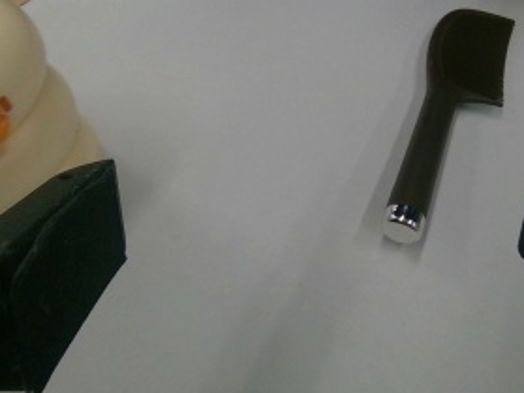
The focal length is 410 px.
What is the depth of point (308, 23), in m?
0.317
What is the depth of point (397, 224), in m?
0.188
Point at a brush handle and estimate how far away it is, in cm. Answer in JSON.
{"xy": [414, 185], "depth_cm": 19.9}
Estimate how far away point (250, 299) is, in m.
0.187
